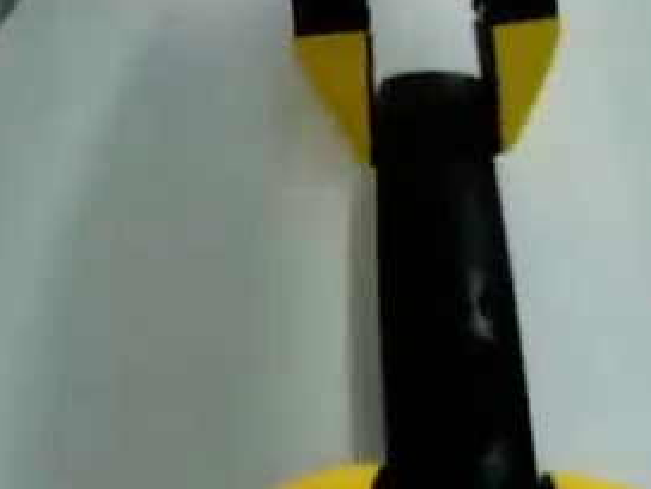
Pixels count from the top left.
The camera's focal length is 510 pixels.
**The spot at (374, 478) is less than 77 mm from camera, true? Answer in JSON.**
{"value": false}

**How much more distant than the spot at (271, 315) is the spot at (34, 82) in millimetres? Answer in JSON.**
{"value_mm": 68}

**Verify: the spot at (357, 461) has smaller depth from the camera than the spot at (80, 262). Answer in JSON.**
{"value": true}

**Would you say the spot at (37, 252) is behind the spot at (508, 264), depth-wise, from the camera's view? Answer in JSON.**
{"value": true}

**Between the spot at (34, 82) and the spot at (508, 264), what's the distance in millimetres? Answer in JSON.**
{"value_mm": 251}

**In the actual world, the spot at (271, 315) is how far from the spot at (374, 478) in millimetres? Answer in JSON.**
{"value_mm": 75}

